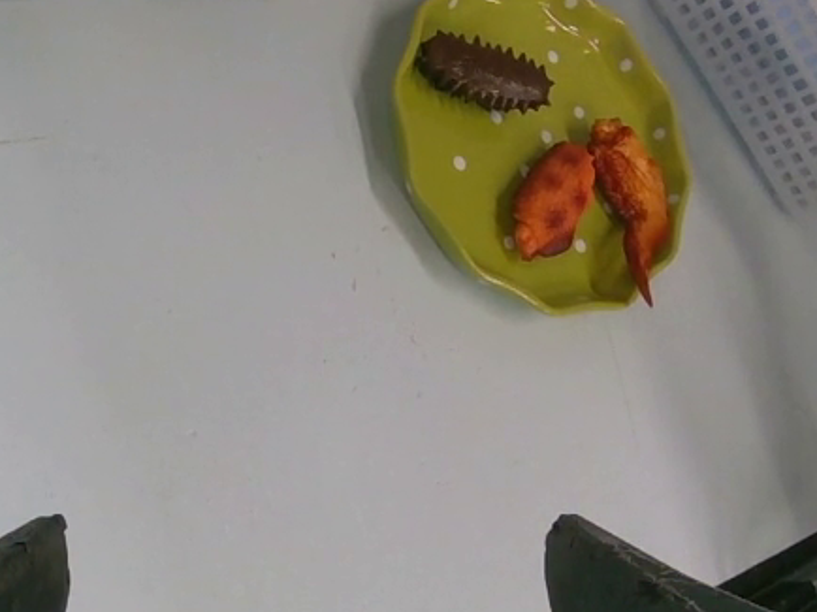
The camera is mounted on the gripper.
(1) Which way to the plate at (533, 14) from the tool tip, left or right?
Solution: right
(2) what's the forward distance to the plate from the fingertips along the gripper's axis
Give it in m. Leave out the unit.
Solution: 0.385
